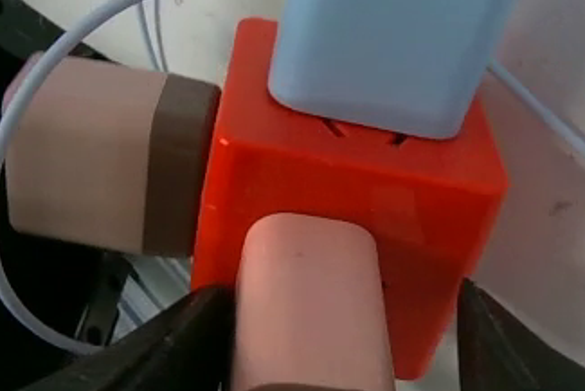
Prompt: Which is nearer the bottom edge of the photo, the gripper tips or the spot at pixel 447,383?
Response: the spot at pixel 447,383

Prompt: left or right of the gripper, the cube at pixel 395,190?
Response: right

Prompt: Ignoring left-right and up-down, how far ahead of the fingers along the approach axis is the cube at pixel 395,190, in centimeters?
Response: 0.7 centimeters

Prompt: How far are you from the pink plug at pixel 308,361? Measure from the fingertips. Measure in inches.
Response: 1.5 inches

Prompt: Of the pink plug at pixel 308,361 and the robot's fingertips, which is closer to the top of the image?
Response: the robot's fingertips

